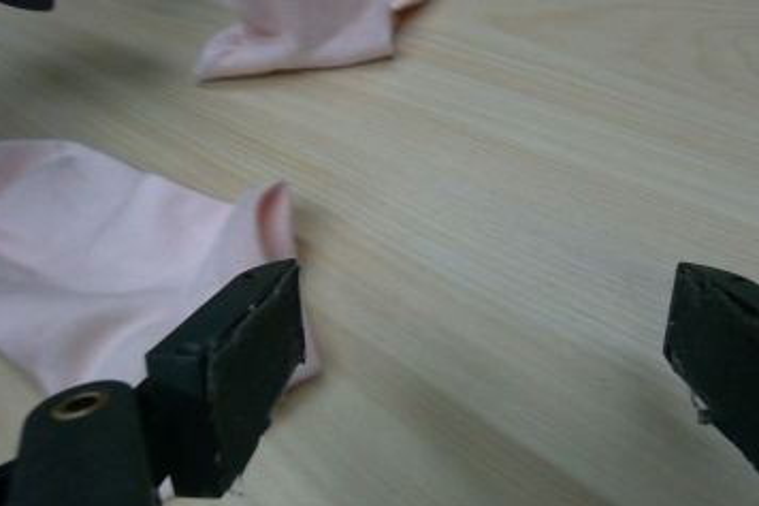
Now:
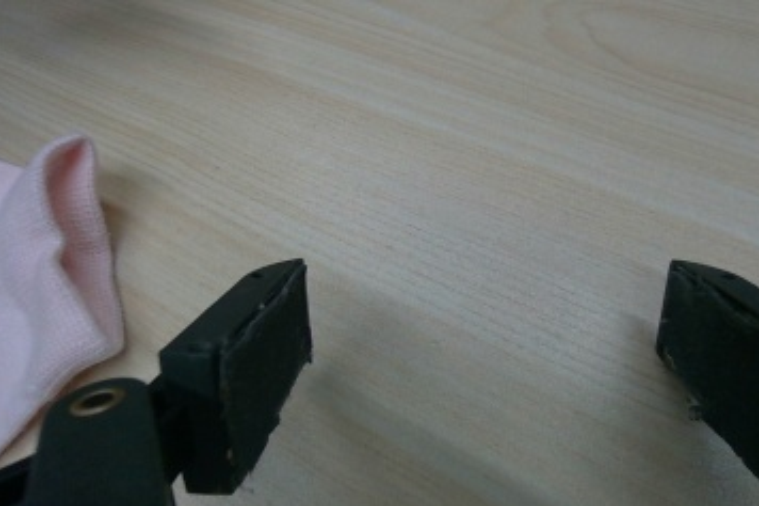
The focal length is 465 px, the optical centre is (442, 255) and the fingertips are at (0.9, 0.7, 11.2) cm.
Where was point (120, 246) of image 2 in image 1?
[306, 274]
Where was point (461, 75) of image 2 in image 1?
[609, 110]
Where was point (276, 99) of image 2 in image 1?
[430, 135]
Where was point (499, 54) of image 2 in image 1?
[648, 86]
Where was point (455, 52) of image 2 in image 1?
[601, 85]
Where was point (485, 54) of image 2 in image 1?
[632, 87]
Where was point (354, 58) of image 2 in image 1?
[502, 94]
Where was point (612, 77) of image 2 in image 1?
out of view
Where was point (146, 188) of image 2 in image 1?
[322, 221]
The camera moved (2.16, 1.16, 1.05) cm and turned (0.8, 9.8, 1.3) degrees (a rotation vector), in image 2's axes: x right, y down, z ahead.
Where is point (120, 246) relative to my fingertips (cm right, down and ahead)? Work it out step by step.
In image 1: (306, 274)
Lens distortion: small
With the camera's turn undone = (306, 274) rotated by (-0.8, -9.8, -1.3) degrees = (215, 286)
Parallax in x = 215 − 120 = 95 px
Pixels from centre = 215 − 442 = -227 px
Depth = (focal length × move right − pixels from centre × move ahead) / parallax = (465 × 2.16 − (-227) × 1.05) / 95 = (1004.4 − (-238.35)) / 95 = 1242.75 / 95 = 13.1 cm
Right of the camera = (x − centre x) × depth / focal length = (120 − 442) × 13.1 / 465 = -9.1 cm
Down from the camera = (y − centre y) × depth / focal length = (246 − 255) × 13.1 / 465 = -0.3 cm
Offset = (right, down, depth) − fingertips = (-9.1, -0.3, 13.1) − (0.9, 0.7, 11.2) = (-10.0, -1.0, 1.9) cm
Between the fingers? no
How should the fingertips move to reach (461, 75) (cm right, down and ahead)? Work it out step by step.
In image 1: (609, 110)
Lens distortion: small
With the camera's turn undone = (609, 110) rotated by (-0.8, -9.8, -1.3) degrees = (520, 121)
Parallax in x = 520 − 461 = 59 px
Pixels from centre = 520 − 442 = 78 px
Depth = (focal length × move right − pixels from centre × move ahead) / parallax = (465 × 2.16 − 78 × 1.05) / 59 = (1004.4 − 81.9) / 59 = 922.5 / 59 = 15.6 cm
Right of the camera = (x − centre x) × depth / focal length = (461 − 442) × 15.6 / 465 = 0.6 cm
Down from the camera = (y − centre y) × depth / focal length = (75 − 255) × 15.6 / 465 = -6.0 cm
Offset = (right, down, depth) − fingertips = (0.6, -6.0, 15.6) − (0.9, 0.7, 11.2) = (-0.3, -6.7, 4.4) cm
Between the fingers? no
